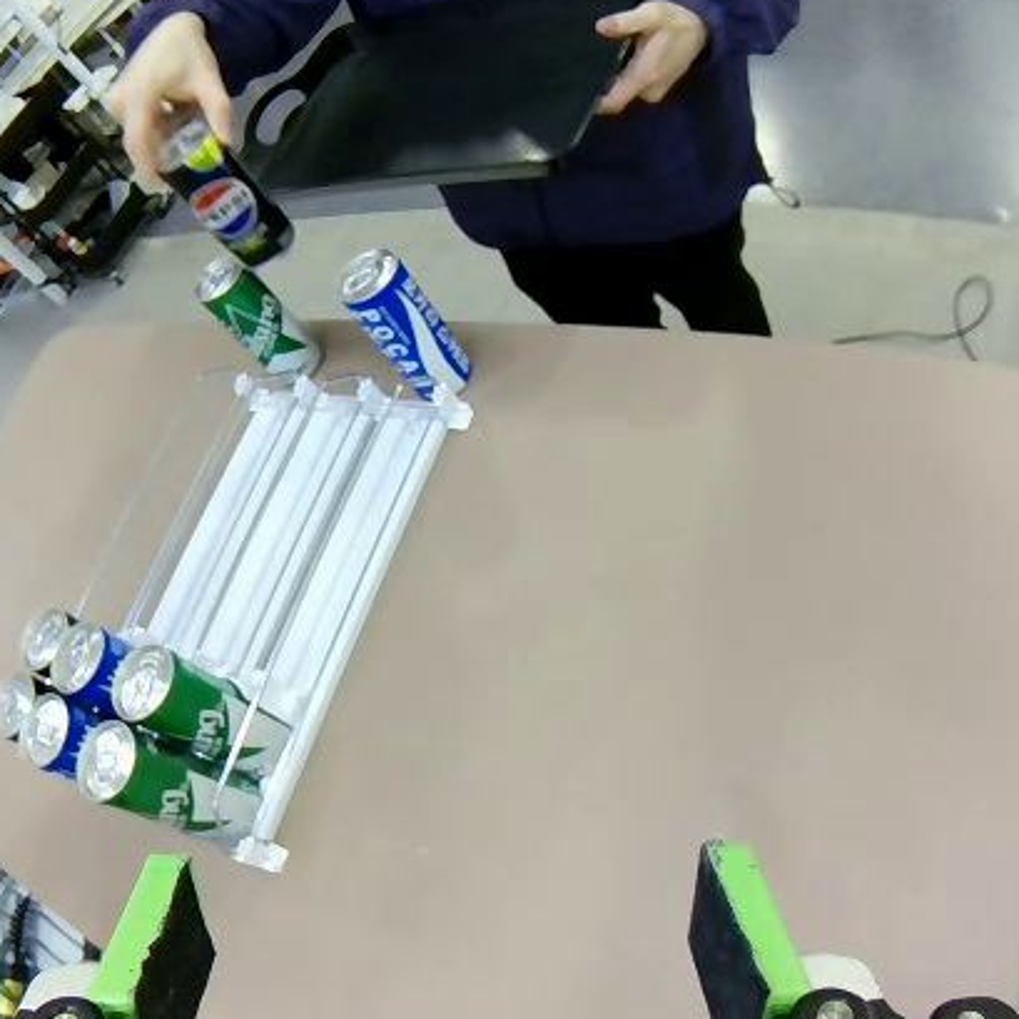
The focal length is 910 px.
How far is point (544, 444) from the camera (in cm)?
65.8
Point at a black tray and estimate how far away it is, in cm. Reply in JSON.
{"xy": [482, 88], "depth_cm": 56.9}
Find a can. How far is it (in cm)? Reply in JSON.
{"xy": [382, 297], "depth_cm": 62.4}
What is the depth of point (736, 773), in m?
0.500
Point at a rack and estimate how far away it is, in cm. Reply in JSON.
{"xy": [265, 574], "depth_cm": 72.0}
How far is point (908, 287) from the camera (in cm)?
160.0
